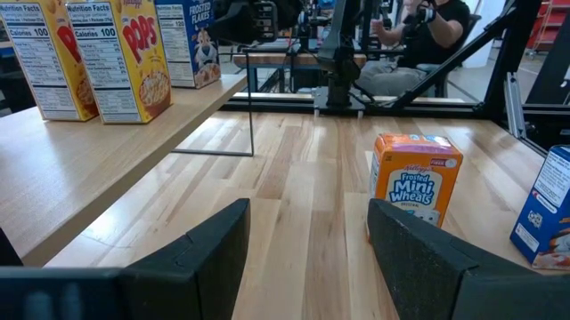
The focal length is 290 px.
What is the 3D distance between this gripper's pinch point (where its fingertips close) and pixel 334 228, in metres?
0.265

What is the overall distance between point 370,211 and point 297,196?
321mm

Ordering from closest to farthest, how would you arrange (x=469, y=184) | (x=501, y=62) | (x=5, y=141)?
(x=5, y=141) < (x=469, y=184) < (x=501, y=62)

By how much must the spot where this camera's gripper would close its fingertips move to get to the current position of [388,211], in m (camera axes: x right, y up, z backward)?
(0.022, 0.003, 0.017)

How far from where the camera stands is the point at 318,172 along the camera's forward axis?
481 mm

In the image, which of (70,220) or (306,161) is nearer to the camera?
(70,220)

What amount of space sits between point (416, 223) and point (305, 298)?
0.224m

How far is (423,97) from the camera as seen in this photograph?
0.791m

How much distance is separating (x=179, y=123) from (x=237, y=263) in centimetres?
22.1

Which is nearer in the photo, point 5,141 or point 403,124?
point 5,141

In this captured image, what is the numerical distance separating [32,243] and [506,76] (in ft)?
2.707

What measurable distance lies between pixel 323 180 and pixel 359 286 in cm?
19.9

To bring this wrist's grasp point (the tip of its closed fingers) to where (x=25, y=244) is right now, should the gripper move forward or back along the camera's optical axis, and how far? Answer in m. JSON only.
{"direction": "forward", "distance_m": 0.027}

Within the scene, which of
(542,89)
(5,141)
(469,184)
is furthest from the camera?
(542,89)

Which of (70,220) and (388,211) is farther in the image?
(70,220)

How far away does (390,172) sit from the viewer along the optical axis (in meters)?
0.286

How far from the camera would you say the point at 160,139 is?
0.796 ft

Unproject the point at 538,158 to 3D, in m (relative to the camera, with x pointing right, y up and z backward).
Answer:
(0.453, 0.007, -0.514)

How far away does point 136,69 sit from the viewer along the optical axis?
25.3 cm

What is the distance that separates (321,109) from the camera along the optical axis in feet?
2.380

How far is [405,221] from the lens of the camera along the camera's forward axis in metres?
0.084

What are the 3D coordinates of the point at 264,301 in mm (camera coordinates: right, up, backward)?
(-21, -132, -272)

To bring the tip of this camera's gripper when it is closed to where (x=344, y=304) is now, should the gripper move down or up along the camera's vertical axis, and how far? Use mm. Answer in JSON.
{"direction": "down", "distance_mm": 114}

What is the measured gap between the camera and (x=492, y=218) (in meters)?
0.373

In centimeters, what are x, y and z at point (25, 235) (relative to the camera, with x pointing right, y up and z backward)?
(-13.0, -3.6, -14.2)

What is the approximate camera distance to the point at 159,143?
0.235 meters

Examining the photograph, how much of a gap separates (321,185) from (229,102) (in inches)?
17.34
